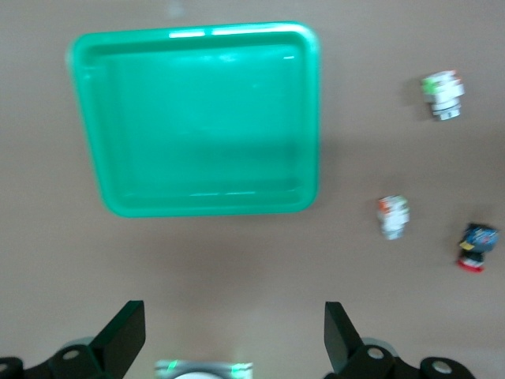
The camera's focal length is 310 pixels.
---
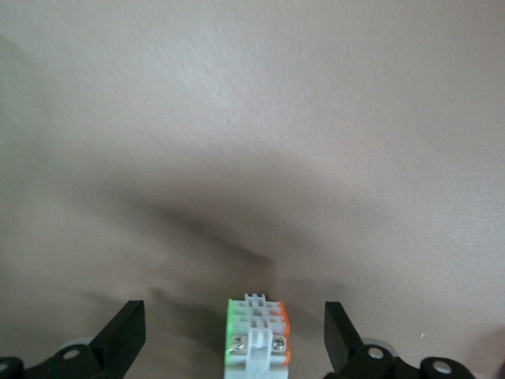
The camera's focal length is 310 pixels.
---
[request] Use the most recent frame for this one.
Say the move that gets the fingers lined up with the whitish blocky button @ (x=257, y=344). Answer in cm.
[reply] 1.2 centimetres right, 1.0 centimetres down
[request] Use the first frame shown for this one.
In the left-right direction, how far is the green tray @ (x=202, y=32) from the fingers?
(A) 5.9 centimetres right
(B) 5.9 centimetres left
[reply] (B) 5.9 centimetres left
